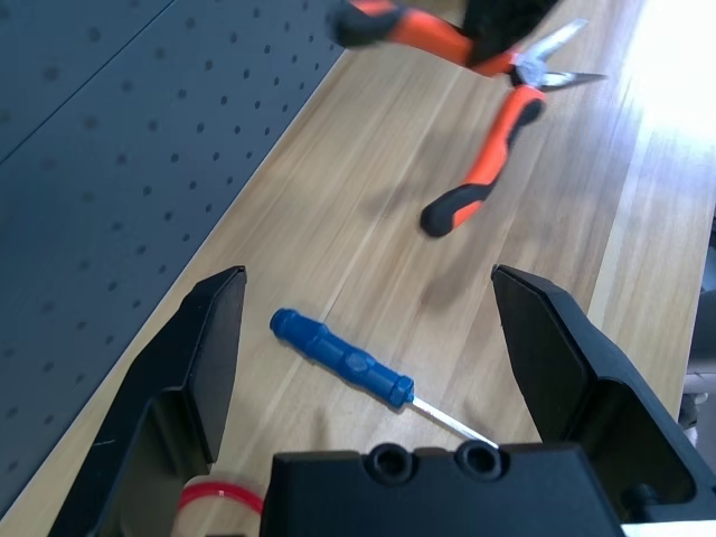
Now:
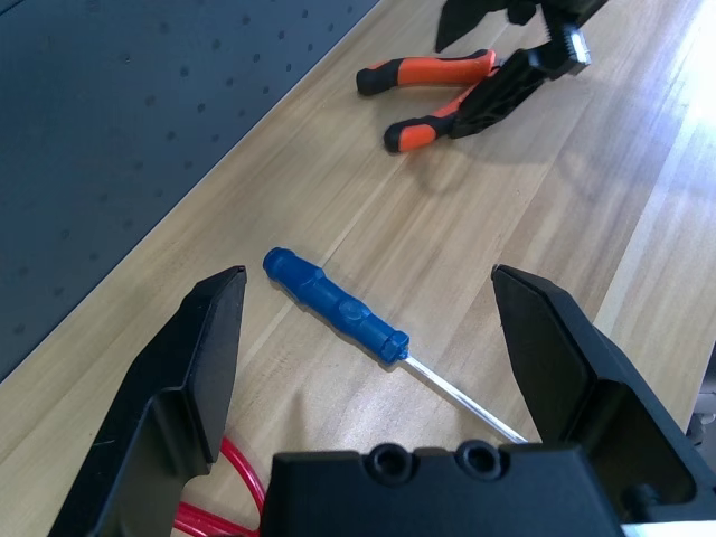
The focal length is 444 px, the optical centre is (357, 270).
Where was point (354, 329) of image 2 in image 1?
[362, 379]
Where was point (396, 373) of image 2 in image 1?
[405, 414]
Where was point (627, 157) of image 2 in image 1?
[591, 178]
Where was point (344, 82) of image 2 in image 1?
[320, 135]
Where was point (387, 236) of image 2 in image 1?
[381, 282]
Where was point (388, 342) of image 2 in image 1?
[395, 388]
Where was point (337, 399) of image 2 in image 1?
[355, 445]
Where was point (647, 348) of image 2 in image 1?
[631, 359]
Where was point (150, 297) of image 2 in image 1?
hidden
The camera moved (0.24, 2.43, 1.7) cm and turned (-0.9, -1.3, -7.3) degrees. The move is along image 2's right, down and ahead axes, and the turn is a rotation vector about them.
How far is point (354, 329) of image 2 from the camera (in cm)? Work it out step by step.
Same point in image 1: (362, 379)
Lens distortion: small
With the camera's turn undone = (362, 379) rotated by (0.9, 1.3, 7.3) degrees = (359, 372)
Disparity in y = 372 - 329 = 43 px
Pixels from centre = 372 - 270 = 102 px
Depth = (focal length * move down - pixels from centre * move ahead) / disparity = (444 * 2.43 - 102 * 1.7) / 43 = (1078.92 - 173.4) / 43 = 905.52 / 43 = 21.1 cm
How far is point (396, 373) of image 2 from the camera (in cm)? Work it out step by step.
Same point in image 1: (405, 414)
Lens distortion: small
With the camera's turn undone = (405, 414) rotated by (0.9, 1.3, 7.3) degrees = (397, 412)
Disparity in y = 412 - 373 = 39 px
Pixels from centre = 412 - 270 = 142 px
Depth = (focal length * move down - pixels from centre * move ahead) / disparity = (444 * 2.43 - 142 * 1.7) / 39 = (1078.92 - 241.4) / 39 = 837.52 / 39 = 21.5 cm
